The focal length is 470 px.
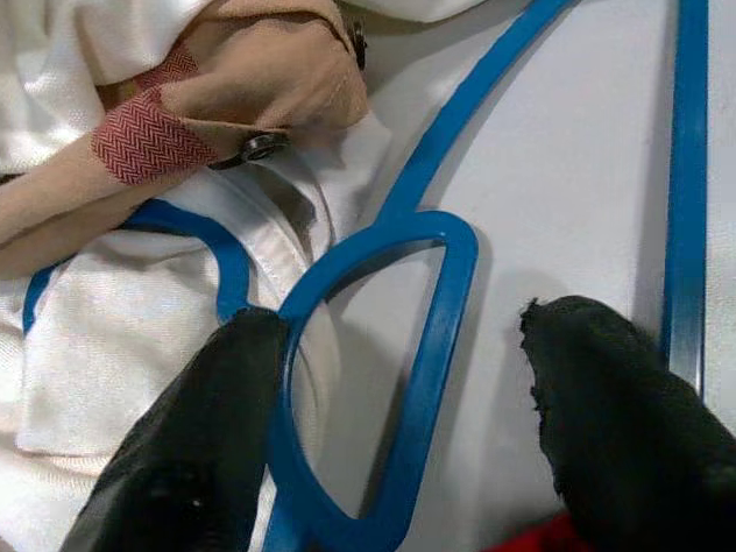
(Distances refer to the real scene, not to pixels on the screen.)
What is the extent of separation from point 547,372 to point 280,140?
0.074m

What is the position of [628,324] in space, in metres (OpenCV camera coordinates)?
(0.047, 0.009, 0.084)

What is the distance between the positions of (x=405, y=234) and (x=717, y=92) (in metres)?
0.093

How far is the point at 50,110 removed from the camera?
0.103m

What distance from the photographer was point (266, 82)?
3.75 inches

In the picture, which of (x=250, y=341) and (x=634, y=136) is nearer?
(x=250, y=341)

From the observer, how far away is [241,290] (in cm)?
11.6

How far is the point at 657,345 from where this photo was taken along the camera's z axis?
98 mm

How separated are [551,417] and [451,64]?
4.34 inches

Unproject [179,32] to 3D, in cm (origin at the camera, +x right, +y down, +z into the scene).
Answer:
(-4.1, -5.3, 10.1)

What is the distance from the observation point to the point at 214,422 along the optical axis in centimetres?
6.7

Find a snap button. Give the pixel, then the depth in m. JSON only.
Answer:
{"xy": [264, 146], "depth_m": 0.103}

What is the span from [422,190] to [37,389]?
0.104m

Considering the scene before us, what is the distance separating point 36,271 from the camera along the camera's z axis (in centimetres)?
12.2

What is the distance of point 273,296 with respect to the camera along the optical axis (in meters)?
0.117

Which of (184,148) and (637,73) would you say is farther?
(637,73)

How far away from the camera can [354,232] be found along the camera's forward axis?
0.409 ft

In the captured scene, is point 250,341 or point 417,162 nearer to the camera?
point 250,341
